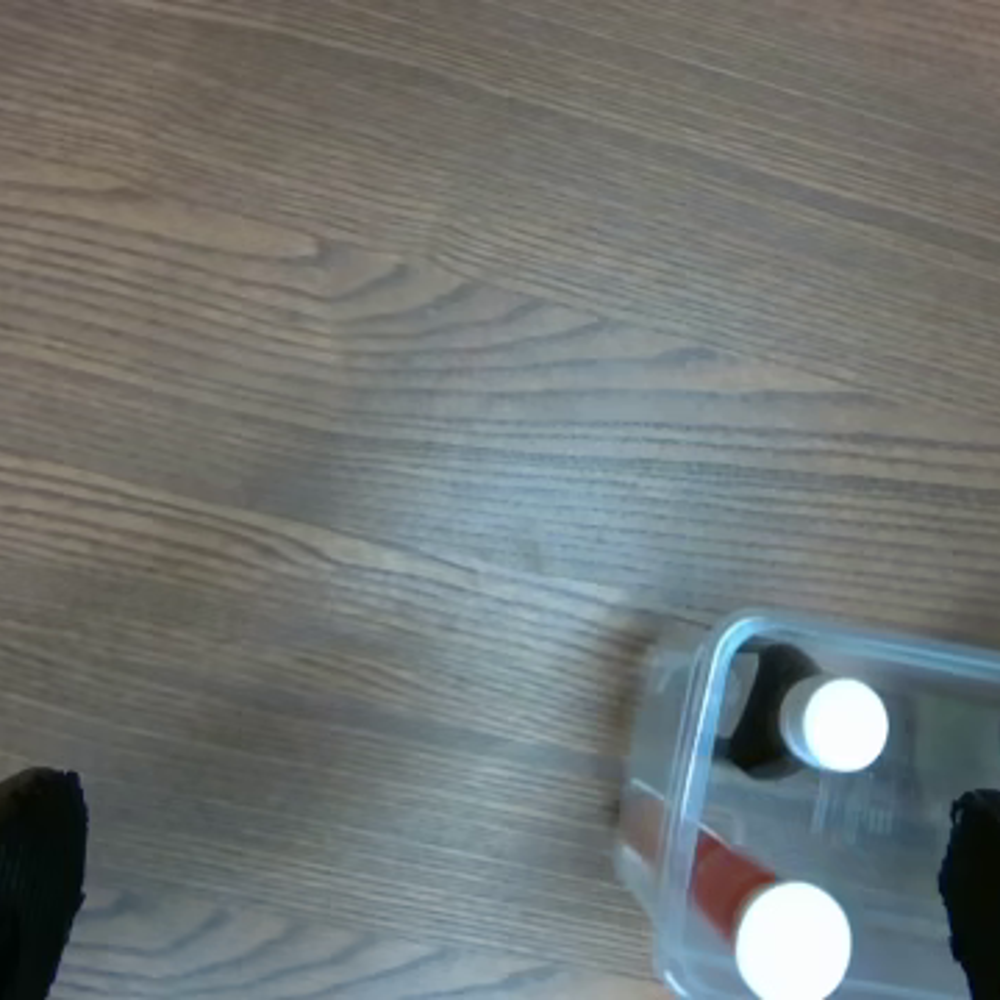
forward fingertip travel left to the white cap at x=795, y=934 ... 101 millimetres.
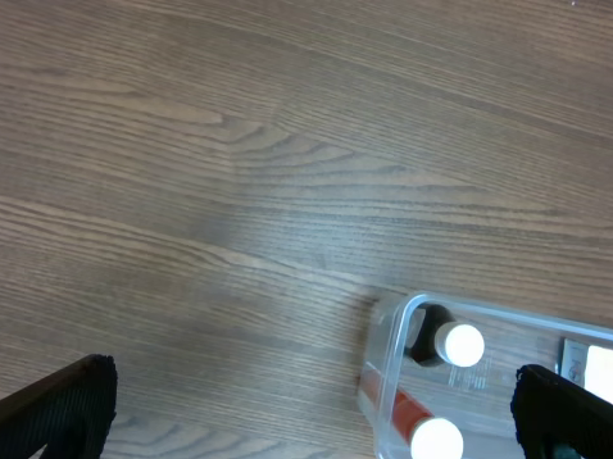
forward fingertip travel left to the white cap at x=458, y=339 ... 161 millimetres.
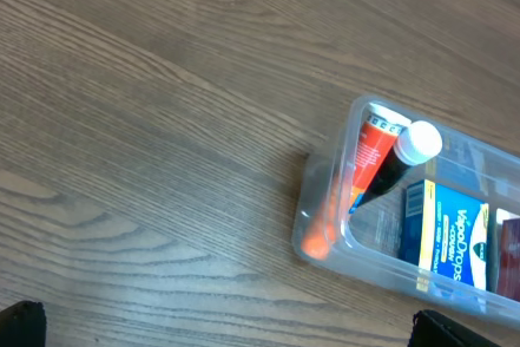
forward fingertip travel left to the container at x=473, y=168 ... 260 millimetres.
